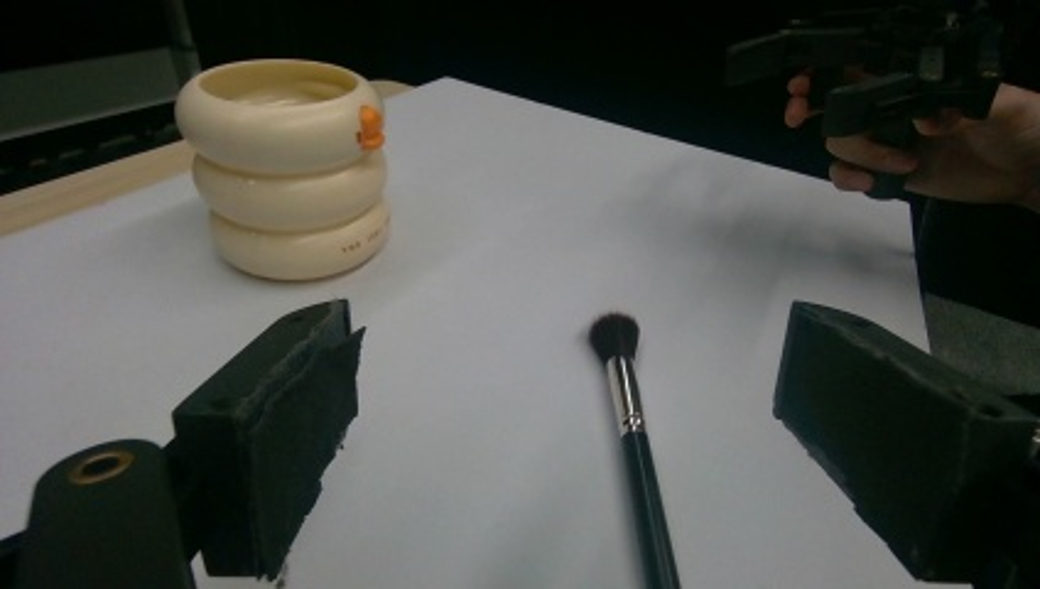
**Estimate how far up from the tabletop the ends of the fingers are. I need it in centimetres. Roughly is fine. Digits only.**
12

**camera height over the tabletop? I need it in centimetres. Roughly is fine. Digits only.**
20

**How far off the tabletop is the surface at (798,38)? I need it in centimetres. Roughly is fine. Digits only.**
14

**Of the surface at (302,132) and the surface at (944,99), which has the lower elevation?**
surface at (302,132)

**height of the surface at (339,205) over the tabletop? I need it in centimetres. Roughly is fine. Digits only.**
5

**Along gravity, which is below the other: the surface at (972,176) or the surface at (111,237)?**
surface at (111,237)

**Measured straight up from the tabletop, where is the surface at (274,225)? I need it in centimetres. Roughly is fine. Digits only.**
4

